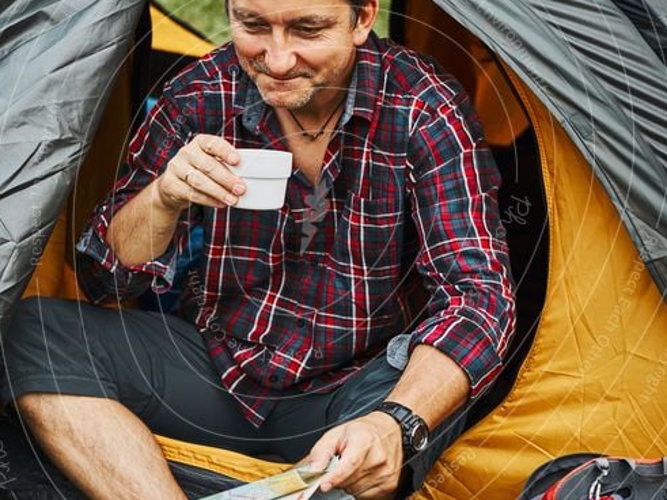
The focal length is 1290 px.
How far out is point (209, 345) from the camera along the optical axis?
2266 millimetres

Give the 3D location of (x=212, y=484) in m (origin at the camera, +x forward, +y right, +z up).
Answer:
(2.15, -0.20, -0.39)

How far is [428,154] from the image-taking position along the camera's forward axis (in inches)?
82.2

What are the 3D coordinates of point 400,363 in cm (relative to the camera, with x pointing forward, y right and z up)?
(207, 11, -18)

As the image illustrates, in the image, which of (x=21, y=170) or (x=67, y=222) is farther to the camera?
(x=67, y=222)

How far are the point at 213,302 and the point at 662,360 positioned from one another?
77cm

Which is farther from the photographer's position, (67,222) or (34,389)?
(67,222)

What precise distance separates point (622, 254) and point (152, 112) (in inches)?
32.0

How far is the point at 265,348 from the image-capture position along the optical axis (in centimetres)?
221

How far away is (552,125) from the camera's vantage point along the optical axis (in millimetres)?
2024

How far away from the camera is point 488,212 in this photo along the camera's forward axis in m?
2.07

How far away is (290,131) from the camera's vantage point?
85.2 inches

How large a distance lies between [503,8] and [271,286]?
62cm

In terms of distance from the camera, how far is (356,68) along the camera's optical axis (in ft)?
6.94

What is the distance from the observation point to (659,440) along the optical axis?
2042 millimetres

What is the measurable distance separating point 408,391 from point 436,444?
22 centimetres

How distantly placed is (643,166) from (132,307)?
3.53 feet

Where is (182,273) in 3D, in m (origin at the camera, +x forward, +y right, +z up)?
(2.38, -0.28, -0.04)

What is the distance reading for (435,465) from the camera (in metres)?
2.15

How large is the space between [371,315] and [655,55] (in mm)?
626
